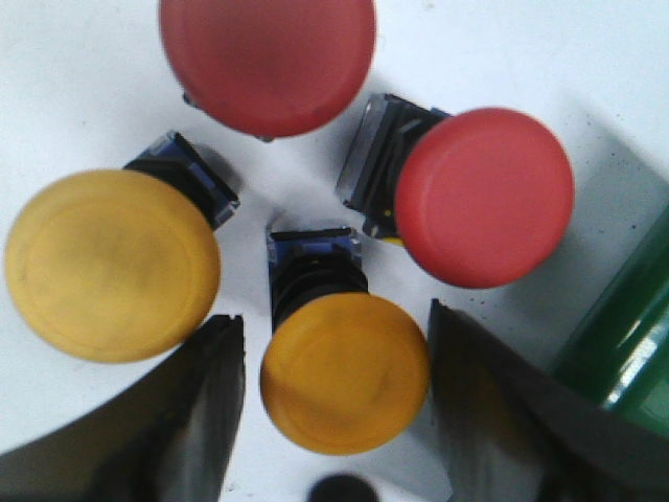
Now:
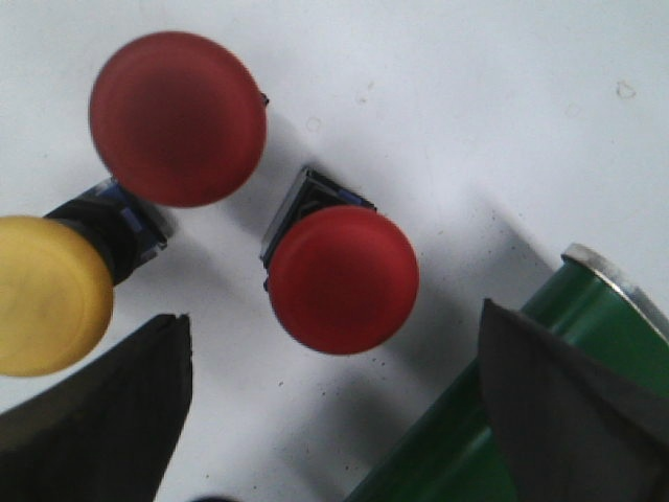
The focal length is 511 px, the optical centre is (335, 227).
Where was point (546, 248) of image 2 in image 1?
[648, 149]
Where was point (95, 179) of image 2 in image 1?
[146, 141]
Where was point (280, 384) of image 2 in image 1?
hidden
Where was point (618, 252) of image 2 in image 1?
out of view
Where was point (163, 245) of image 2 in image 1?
[236, 203]
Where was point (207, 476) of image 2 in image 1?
hidden
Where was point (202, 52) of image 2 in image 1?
out of view
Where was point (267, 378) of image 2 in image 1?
hidden
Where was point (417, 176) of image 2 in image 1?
[499, 86]
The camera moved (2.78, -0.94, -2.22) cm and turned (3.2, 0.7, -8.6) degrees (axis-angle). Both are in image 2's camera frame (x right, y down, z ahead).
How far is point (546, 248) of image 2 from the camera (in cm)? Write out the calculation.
In image 1: (648, 149)
Lens distortion: small
Corrected for the turn = (648, 149) rotated by (-3.2, -0.7, 8.6) degrees = (644, 225)
Shift in x = 644 - 546 = 98 px
Pixels from centre = 644 - 335 = 309 px
Depth = (focal length * move right - pixels from centre * move ahead) / shift = (511 * 2.78 - 309 * (-2.22)) / 98 = (1420.58 - (-685.98)) / 98 = 2106.56 / 98 = 21.5 cm
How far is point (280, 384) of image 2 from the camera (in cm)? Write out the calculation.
In image 1: hidden, so can't triangulate
Depth by eye ~ 21.2 cm
